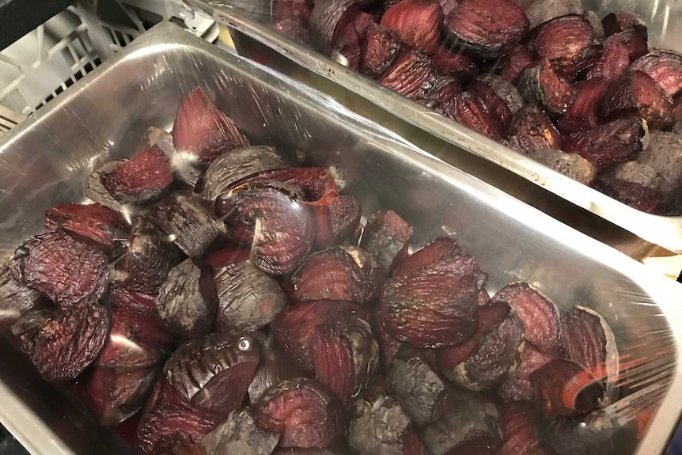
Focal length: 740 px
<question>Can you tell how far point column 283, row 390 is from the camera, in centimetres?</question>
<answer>about 34.2 centimeters</answer>
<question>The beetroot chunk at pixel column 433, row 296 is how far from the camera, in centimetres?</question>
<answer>about 36.4 centimeters</answer>
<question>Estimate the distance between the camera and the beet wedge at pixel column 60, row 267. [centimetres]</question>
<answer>about 39.1 centimeters</answer>
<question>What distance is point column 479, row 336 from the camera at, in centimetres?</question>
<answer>about 35.5 centimeters</answer>
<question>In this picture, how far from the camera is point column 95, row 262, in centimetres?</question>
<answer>about 39.4 centimeters</answer>
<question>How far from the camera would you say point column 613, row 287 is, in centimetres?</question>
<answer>about 39.2 centimeters</answer>
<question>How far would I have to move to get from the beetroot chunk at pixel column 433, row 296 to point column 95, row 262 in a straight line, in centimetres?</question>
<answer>about 18.0 centimeters</answer>
